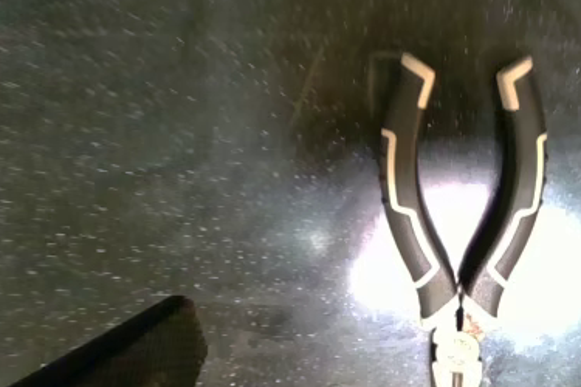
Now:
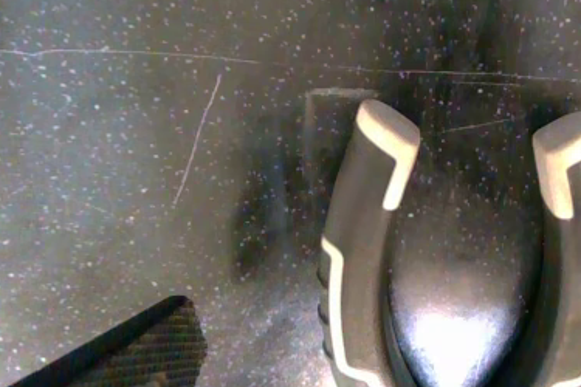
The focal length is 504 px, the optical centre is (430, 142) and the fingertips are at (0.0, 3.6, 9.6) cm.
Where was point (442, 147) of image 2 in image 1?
[446, 85]
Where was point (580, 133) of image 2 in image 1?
[519, 63]
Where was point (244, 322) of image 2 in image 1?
[329, 199]
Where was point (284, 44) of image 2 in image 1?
[357, 28]
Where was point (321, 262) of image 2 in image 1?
[381, 144]
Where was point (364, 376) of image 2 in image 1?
[408, 212]
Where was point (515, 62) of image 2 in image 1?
[484, 35]
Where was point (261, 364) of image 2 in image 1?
[339, 227]
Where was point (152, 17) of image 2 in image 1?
[287, 16]
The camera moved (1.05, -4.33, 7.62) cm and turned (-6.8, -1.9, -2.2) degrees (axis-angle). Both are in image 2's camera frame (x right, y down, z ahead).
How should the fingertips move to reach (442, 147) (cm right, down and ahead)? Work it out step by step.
Match in image 1: (446, 85)
Lens distortion: small
Corrected for the turn = (446, 85) rotated by (6.8, 1.9, 2.2) degrees = (467, 24)
Parallax in y = 24 - 147 = -123 px
Pixels from centre = 24 - 142 = -118 px
Depth = (focal length * move down - pixels from centre * move ahead) / parallax = (504 * (-4.33) - (-118) * 7.62) / (-123) = (-2182.32 - (-899.16)) / (-123) = -1283.16 / (-123) = 10.4 cm
Right of the camera = (x - centre x) * depth / focal length = (442 - 430) * 10.4 / 504 = 0.2 cm
Down from the camera = (y - centre y) * depth / focal length = (147 - 142) * 10.4 / 504 = 0.1 cm
Offset = (right, down, depth) - fingertips = (0.2, 0.1, 10.4) - (0.0, 3.6, 9.6) = (0.2, -3.5, 0.8) cm
Between the fingers? no
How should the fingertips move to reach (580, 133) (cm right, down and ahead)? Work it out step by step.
Match in image 1: (519, 63)
Lens distortion: small
Corrected for the turn = (519, 63) rotated by (6.8, 1.9, 2.2) degrees = (543, 3)
Parallax in y = 3 - 133 = -130 px
Pixels from centre = 3 - 142 = -139 px
Depth = (focal length * move down - pixels from centre * move ahead) / parallax = (504 * (-4.33) - (-139) * 7.62) / (-130) = (-2182.32 - (-1059.18)) / (-130) = -1123.14 / (-130) = 8.6 cm
Right of the camera = (x - centre x) * depth / focal length = (580 - 430) * 8.6 / 504 = 2.6 cm
Down from the camera = (y - centre y) * depth / focal length = (133 - 142) * 8.6 / 504 = -0.2 cm
Offset = (right, down, depth) - fingertips = (2.6, -0.2, 8.6) - (0.0, 3.6, 9.6) = (2.6, -3.8, -1.0) cm
Between the fingers? no
